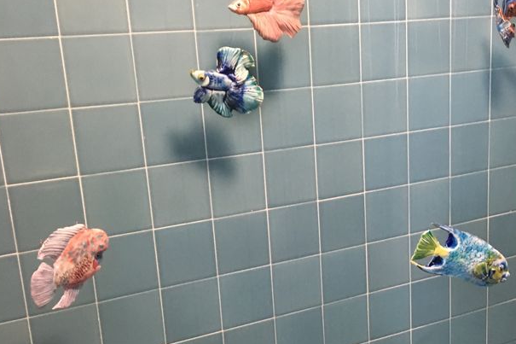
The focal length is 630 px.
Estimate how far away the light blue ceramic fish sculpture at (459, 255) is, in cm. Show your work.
Opposite edges: (413, 251), (509, 273)
True size ≈ 21.7 cm
Size in the image = √((509 − 413)² + (273 − 251)²) = 98 px
Distance = focal length × true size / size in the image = 630 × 21.7 / 98 = 139.5 cm
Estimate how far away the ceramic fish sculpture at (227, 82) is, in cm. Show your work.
Opposite edges: (193, 94), (263, 94)
True size ≈ 14.2 cm
Size in the image = 263 − 193 = 70 px
Distance = focal length × true size / size in the image = 630 × 14.2 / 70 = 127.8 cm
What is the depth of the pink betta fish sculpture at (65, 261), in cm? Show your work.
Opposite edges: (86, 226), (53, 308)
True size ≈ 16.0 cm
Size in the image = √((86 − 53)² + (308 − 226)²) = 88 px
Distance = focal length × true size / size in the image = 630 × 16.0 / 88 = 114.5 cm
